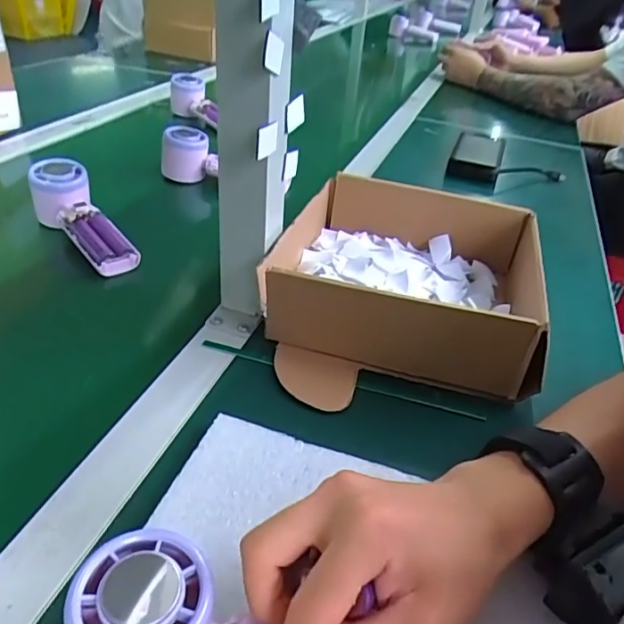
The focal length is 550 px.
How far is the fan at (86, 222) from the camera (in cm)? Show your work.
Edges: (40, 160), (114, 276)
True size: about 14.0 cm
Size in the image = sqrt((114 - 40)^2 + (276 - 160)^2) = 138 px
Depth = focal length * true size / size in the image = 550 * 14.0 / 138 = 55.8 cm
